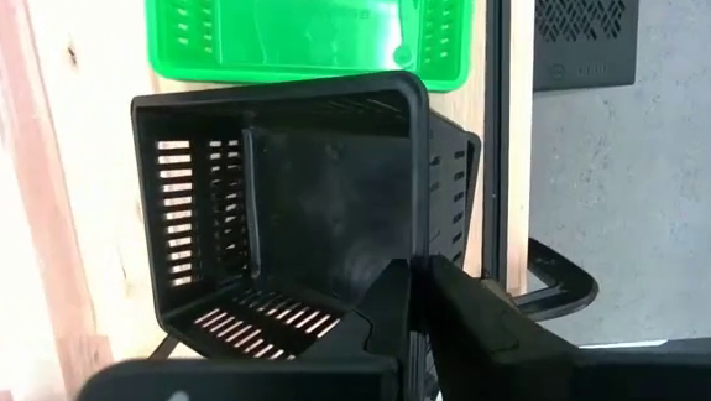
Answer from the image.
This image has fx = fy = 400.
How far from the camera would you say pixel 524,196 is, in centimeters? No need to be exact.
approx. 33 cm

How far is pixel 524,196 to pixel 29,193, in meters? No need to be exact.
approx. 0.40 m

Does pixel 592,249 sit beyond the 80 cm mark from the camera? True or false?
true

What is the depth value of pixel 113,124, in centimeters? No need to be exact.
approx. 32 cm

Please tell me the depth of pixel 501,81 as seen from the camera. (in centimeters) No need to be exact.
approx. 31 cm

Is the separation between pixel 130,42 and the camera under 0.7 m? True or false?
true

